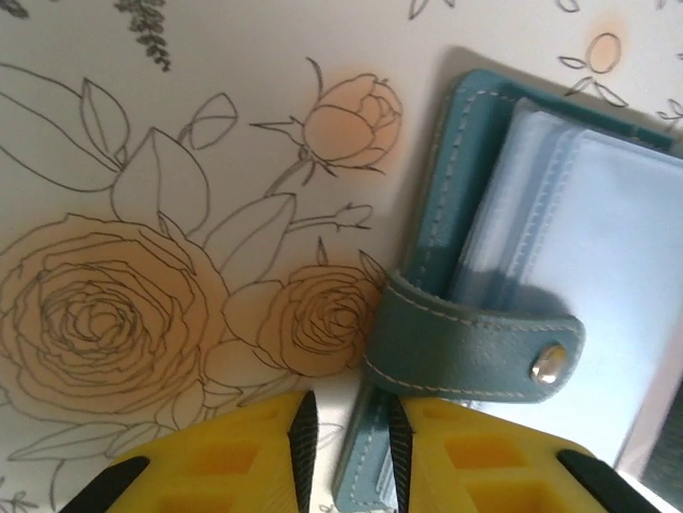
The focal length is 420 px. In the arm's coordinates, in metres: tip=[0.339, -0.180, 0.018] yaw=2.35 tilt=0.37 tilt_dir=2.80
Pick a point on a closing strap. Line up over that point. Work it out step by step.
Closing strap: pixel (475, 346)
Going straight down, the gripper lands at: (350, 404)
Gap right in the picture ≈ 0.020 m
Gap up in the picture ≈ 0.019 m
Picture right, in the arm's axes = (cos(yaw), sin(yaw)) = (cos(2.35), sin(2.35)) = (-0.703, 0.711)
Picture up, in the arm's axes = (-sin(yaw), cos(yaw)) = (-0.711, -0.703)
Move = gap right × picture right + gap up × picture up = 0.020 × (-0.703, 0.711) + 0.019 × (-0.711, -0.703) = (-0.028, 0.001) m
Goal = tip + move = (0.339, -0.180) + (-0.028, 0.001) = (0.311, -0.179) m
Distance to move = √((-0.028)² + 0.001²) = 0.028 m
Lined up already (within 0.02 m)? 0.028 ≥ 0.02, so no
